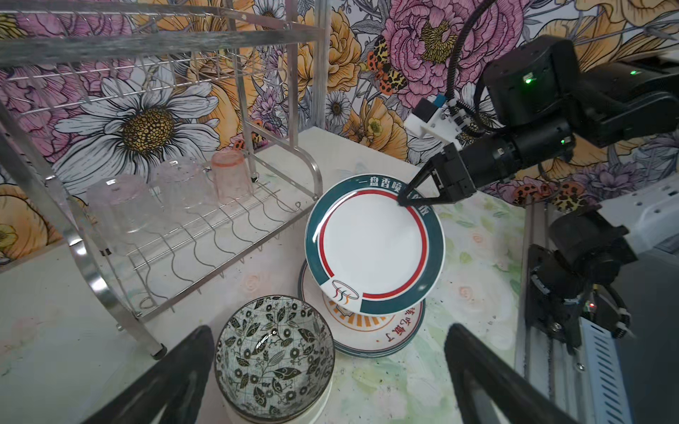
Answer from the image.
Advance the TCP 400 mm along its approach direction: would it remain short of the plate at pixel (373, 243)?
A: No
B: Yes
A: No
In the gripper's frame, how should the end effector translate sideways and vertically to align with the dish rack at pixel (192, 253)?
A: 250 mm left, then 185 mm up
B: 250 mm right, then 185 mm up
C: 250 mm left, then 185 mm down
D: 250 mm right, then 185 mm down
C: 250 mm left, then 185 mm down
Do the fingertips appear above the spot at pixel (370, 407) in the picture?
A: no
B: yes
B: yes
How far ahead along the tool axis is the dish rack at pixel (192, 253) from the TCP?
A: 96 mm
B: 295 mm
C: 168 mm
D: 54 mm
B: 295 mm
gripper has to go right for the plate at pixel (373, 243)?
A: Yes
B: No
A: Yes
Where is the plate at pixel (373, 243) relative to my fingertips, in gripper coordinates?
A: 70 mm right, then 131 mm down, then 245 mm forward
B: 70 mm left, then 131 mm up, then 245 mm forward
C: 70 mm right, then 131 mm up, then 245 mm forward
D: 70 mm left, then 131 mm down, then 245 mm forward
A: 70 mm right, then 131 mm down, then 245 mm forward
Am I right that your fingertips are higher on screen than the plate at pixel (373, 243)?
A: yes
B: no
B: no
